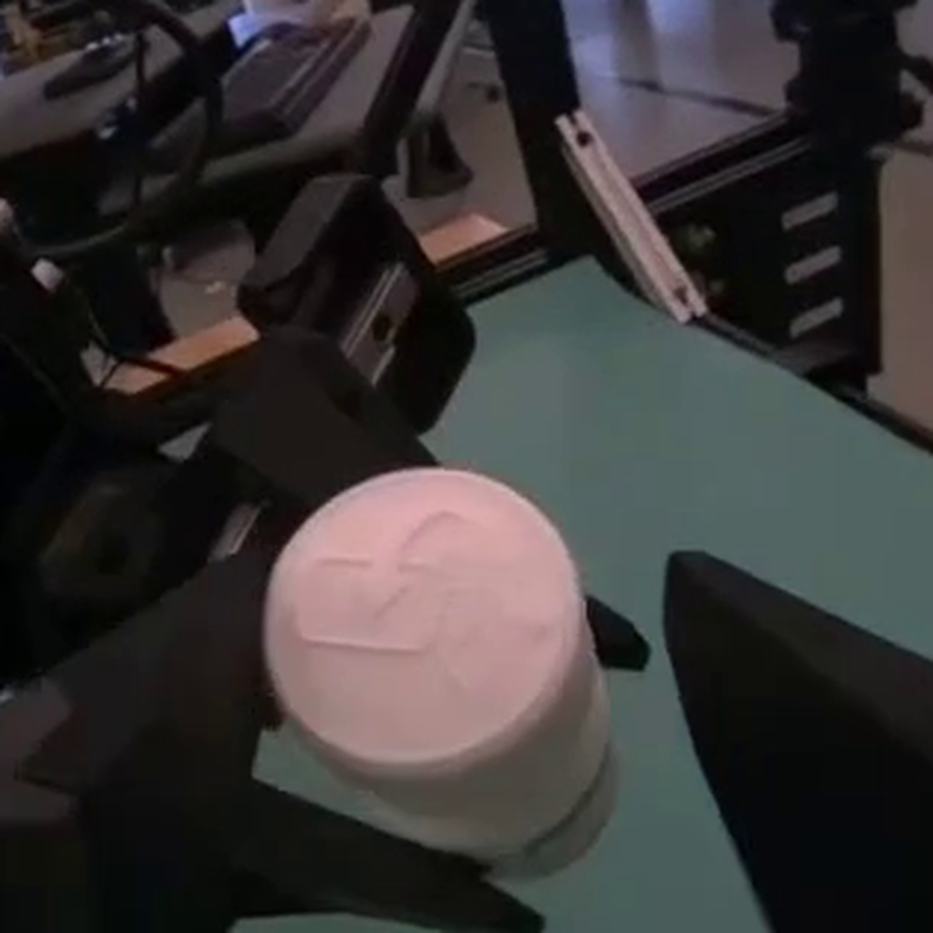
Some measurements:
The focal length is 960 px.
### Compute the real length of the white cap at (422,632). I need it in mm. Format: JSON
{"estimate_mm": 45}

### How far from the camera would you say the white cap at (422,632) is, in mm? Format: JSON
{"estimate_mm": 95}

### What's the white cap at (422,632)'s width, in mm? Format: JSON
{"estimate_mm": 32}

